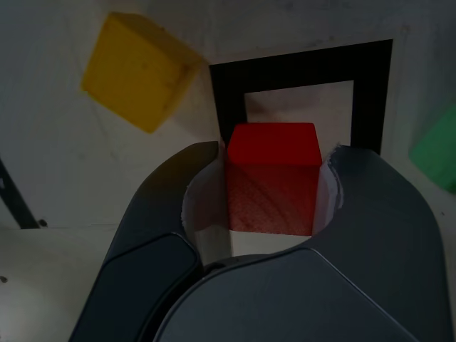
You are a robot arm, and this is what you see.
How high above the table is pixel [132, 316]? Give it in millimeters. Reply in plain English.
Its height is 132 mm.
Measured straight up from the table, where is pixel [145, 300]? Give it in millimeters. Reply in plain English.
Its height is 129 mm.
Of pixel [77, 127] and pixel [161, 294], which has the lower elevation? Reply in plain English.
Pixel [77, 127] is lower.
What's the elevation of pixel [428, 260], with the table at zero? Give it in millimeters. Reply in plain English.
It's 119 mm up.
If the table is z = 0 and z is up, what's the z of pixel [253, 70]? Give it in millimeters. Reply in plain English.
Its height is 0 mm.
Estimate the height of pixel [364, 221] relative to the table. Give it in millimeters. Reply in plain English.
Its height is 109 mm.
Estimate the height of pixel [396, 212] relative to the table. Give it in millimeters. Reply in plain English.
Its height is 105 mm.
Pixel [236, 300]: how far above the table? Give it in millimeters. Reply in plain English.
It's 129 mm up.
